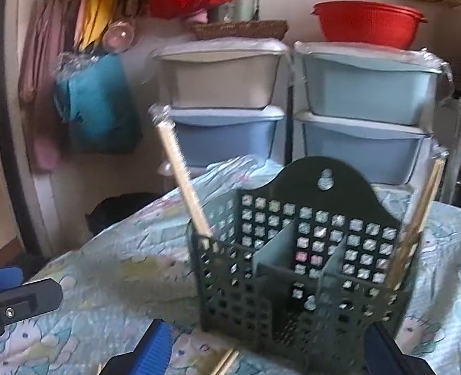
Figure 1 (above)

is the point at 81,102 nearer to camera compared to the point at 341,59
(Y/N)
N
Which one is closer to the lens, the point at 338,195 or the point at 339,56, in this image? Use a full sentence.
Comparing how far the point at 338,195 and the point at 339,56 are from the camera, the nearer is the point at 338,195.
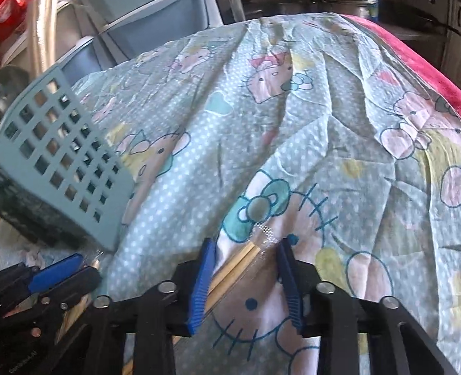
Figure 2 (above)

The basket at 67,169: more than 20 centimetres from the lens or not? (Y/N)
N
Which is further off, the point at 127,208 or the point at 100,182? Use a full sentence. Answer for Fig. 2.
Of the point at 127,208 and the point at 100,182, the camera is farther from the point at 127,208.
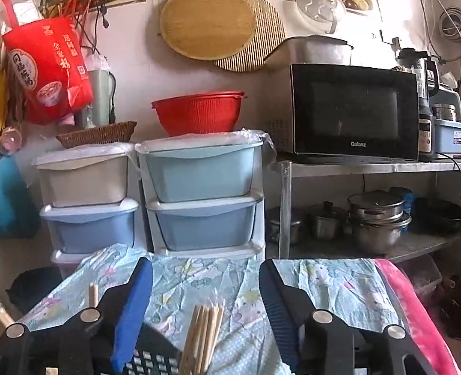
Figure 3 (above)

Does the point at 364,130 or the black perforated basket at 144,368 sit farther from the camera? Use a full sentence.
Of the point at 364,130 and the black perforated basket at 144,368, the one with the larger depth is the point at 364,130.
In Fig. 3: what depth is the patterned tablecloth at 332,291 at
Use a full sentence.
Seen from the camera, the patterned tablecloth at 332,291 lies at a depth of 46.6 centimetres.
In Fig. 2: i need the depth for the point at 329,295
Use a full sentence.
The camera is separated from the point at 329,295 by 6.8 centimetres.
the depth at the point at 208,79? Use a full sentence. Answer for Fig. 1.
From where the picture was taken, the point at 208,79 is about 78.2 centimetres away.
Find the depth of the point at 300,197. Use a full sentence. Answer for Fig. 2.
The depth at the point at 300,197 is 12.4 centimetres.
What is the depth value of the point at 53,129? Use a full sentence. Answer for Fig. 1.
The point at 53,129 has a depth from the camera of 117.5 centimetres.
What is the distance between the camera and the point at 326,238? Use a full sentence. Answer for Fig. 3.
The z-distance from the camera to the point at 326,238 is 100.0 centimetres.
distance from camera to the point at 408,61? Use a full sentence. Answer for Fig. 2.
The distance from the camera to the point at 408,61 comes out to 18.3 centimetres.
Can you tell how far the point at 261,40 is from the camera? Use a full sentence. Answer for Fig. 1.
The point at 261,40 has a depth from the camera of 71.4 centimetres.
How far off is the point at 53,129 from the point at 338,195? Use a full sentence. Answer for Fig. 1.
Between the point at 338,195 and the point at 53,129, the distance is 125.6 centimetres.
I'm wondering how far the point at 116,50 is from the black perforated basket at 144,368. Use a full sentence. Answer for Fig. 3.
The Euclidean distance from the black perforated basket at 144,368 to the point at 116,50 measures 107.1 centimetres.
